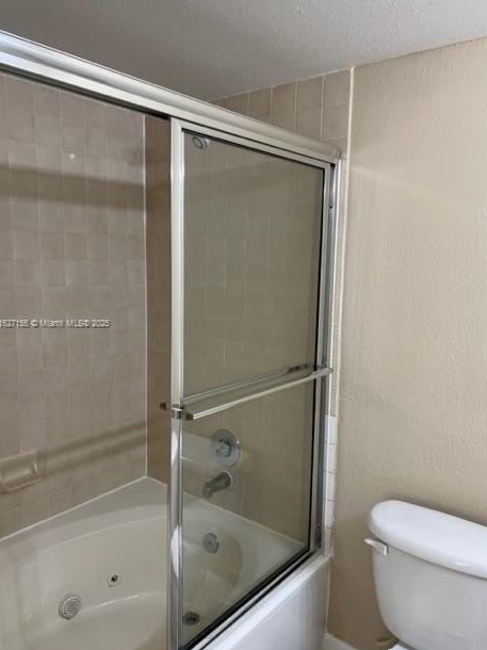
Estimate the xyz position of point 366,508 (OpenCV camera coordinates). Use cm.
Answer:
(43, 65, 170)

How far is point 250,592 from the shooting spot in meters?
1.58

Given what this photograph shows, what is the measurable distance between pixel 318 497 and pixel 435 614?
0.56 m

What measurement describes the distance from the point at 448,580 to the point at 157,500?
1.33 metres

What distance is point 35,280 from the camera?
6.20ft

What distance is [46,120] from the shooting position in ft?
6.14

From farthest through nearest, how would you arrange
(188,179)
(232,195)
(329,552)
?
(329,552), (232,195), (188,179)

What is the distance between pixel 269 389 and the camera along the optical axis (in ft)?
5.13

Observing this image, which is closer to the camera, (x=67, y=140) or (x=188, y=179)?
(x=188, y=179)

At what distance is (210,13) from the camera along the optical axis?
1222 millimetres

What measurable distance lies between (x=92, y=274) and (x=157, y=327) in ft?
1.32

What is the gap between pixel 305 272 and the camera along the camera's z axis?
5.55 feet

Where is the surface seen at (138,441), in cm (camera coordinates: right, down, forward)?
(-52, 58, 238)

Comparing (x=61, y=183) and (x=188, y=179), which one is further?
(x=61, y=183)

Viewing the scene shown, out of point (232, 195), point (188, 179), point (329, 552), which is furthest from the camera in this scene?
point (329, 552)

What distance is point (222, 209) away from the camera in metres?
1.38

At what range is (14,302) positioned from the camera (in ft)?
6.03

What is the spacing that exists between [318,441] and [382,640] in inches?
28.5

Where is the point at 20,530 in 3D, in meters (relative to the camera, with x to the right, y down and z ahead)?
(-0.90, 0.83, 1.95)

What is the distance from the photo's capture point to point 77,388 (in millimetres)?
2080

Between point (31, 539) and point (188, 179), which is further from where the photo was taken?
point (31, 539)

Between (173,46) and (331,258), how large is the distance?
0.83 meters

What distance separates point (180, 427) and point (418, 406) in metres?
0.79
